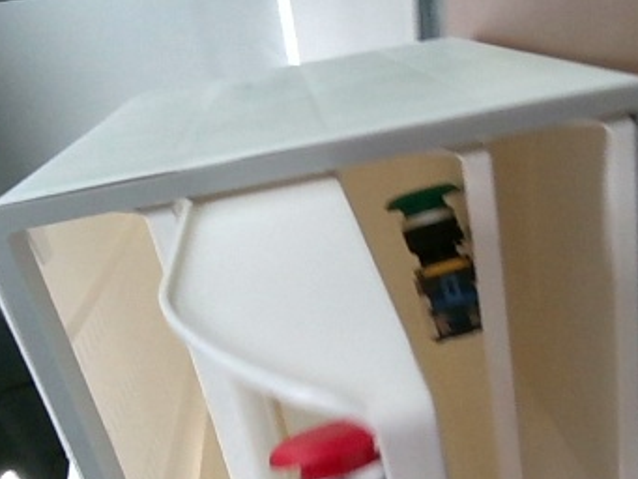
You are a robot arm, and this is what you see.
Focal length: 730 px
Who's farther from the camera here, point 55,397 or point 128,412? Reply in plain English.
=> Point 128,412 is further.
Where in the image can you see the red button? If something is missing from the image, reply "NOT_FOUND".
=> 328,453
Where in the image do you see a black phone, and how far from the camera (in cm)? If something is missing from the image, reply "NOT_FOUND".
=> NOT_FOUND
Can you tell how far point 365,294 is from the camera in cm? Round it. Reply in plain English.
=> I'd say 20 cm.
Give a pixel on a green-capped button, and its distance along the optical axis in cm. If something is missing from the image, reply "NOT_FOUND".
=> 423,203, 36 cm
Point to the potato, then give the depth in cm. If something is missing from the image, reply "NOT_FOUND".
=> NOT_FOUND
